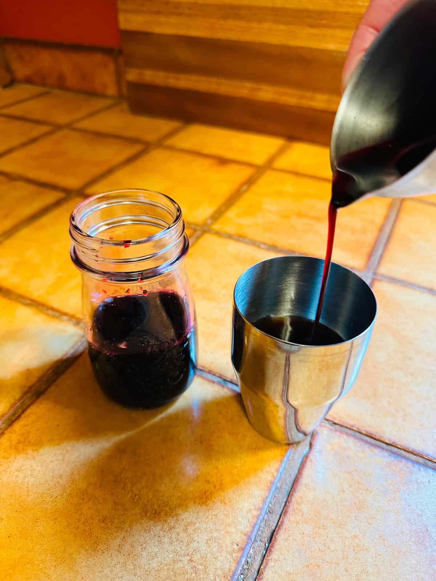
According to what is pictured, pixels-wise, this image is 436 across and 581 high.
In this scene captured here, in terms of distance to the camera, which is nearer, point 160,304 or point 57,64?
point 160,304

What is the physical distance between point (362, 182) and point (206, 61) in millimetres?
732

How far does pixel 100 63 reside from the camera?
3.78 ft

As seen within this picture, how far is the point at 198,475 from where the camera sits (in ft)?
1.16

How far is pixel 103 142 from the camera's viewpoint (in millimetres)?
917

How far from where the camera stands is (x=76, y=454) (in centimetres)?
37

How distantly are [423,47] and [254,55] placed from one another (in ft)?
2.04

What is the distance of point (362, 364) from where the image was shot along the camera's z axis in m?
0.45

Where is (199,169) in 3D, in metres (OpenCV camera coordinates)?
(-0.03, -0.22, 0.81)

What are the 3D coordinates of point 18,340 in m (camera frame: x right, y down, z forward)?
(-0.21, 0.05, 0.46)

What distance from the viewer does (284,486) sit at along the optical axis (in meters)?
0.35

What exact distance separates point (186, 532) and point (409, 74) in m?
0.39

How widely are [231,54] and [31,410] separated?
0.81 m

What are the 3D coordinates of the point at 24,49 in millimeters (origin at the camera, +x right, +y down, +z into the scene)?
(-532, -666, 1233)

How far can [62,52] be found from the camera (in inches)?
46.8

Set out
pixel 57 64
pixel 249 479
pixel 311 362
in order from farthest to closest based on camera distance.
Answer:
pixel 57 64
pixel 249 479
pixel 311 362

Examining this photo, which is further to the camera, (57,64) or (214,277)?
(57,64)

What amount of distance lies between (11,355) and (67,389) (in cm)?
8

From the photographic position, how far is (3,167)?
0.81 m

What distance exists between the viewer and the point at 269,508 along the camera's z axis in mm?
333

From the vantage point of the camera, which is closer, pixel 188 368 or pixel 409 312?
pixel 188 368

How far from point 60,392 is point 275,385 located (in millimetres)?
210

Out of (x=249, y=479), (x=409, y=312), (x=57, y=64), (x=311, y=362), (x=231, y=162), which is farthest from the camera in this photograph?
(x=57, y=64)
